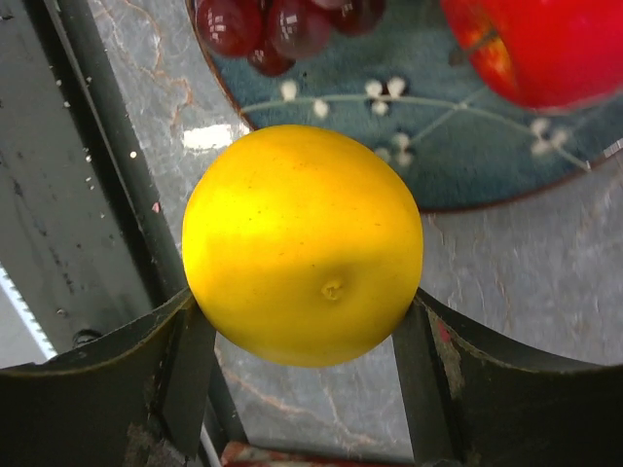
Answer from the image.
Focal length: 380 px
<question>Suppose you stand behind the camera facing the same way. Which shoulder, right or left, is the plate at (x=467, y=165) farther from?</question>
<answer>left</answer>
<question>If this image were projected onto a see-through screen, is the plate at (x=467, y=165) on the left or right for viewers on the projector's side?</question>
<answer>right</answer>
